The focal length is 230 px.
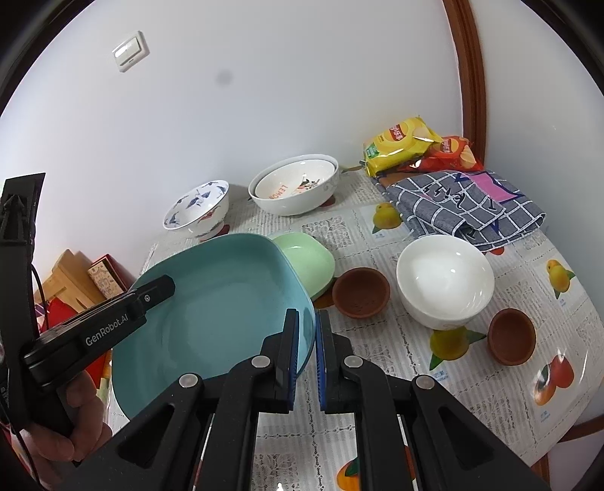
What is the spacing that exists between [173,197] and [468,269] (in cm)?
68.8

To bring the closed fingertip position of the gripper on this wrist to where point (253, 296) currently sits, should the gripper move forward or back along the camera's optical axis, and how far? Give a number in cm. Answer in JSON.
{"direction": "forward", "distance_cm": 3.2}

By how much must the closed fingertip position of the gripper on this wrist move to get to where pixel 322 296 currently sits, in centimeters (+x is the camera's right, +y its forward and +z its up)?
(2.1, 19.8, -1.9)

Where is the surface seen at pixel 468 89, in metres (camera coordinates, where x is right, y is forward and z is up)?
(0.442, 0.391, 0.458)

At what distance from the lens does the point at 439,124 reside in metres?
0.501

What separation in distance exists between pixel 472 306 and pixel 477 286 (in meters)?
0.026

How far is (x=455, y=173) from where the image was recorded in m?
0.365

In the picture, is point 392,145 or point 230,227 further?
point 230,227

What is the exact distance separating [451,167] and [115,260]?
1.095 m

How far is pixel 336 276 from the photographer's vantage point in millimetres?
344

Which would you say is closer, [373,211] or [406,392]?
[406,392]

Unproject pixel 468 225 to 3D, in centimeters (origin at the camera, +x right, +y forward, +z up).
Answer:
(23.2, 27.4, 4.6)

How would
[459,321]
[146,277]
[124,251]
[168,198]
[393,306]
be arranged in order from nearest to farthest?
[146,277], [459,321], [393,306], [168,198], [124,251]

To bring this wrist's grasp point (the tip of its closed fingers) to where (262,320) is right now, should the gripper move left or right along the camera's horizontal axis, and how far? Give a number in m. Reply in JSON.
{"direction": "left", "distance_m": 0.031}

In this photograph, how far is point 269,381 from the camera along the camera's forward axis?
0.228 ft

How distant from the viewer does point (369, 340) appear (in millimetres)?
263

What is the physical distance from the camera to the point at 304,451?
188 millimetres

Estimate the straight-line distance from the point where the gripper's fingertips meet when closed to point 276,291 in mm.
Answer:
35

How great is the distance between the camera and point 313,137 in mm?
518

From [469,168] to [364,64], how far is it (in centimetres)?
33.7

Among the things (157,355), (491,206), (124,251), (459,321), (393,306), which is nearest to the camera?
(157,355)

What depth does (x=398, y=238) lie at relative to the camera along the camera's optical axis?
36.1 centimetres

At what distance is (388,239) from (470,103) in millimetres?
513

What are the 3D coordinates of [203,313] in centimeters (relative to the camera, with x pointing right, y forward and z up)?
(-8.0, 16.4, -4.3)

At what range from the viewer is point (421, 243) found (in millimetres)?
272

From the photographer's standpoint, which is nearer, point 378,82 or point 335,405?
point 335,405

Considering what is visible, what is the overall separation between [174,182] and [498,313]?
2.386 ft
